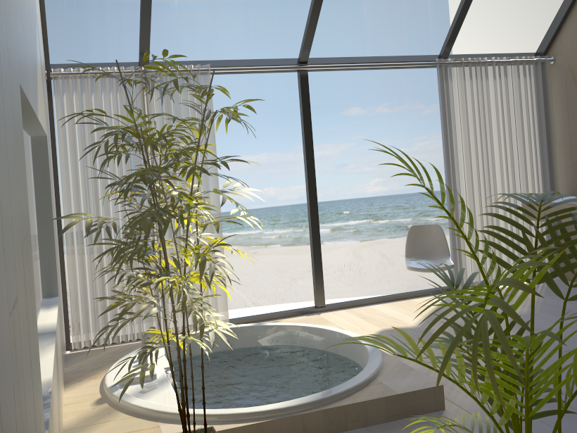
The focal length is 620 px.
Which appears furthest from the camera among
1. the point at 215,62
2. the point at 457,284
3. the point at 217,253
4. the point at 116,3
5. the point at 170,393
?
the point at 116,3

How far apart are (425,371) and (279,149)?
1220 cm

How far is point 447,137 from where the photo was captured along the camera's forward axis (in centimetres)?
557

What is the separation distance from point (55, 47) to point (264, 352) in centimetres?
1175

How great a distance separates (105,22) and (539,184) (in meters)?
11.5

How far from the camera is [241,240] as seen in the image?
15686mm

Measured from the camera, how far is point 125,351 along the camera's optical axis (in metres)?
4.16

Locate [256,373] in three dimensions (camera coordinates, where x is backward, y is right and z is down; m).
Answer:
(-3.90, -0.20, 0.95)

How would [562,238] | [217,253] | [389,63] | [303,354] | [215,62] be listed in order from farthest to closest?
[389,63], [215,62], [303,354], [217,253], [562,238]

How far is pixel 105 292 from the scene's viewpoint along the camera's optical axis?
15.2ft

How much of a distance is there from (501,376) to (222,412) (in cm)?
182

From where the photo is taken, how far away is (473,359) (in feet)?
3.65

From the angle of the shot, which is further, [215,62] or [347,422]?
[215,62]

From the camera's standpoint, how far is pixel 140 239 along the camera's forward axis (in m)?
2.31

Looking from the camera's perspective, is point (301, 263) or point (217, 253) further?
point (301, 263)

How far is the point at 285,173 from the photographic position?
621 inches

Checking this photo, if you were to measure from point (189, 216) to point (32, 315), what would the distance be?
88cm

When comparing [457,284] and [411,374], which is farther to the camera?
[411,374]

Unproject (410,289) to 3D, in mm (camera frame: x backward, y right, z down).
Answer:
(-16292, 3106, 1846)

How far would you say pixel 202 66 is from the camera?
15.9 ft

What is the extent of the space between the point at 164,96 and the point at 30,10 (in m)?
2.19

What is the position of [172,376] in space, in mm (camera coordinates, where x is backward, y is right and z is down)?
(-2433, -444, 609)

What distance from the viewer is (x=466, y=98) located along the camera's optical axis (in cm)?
560
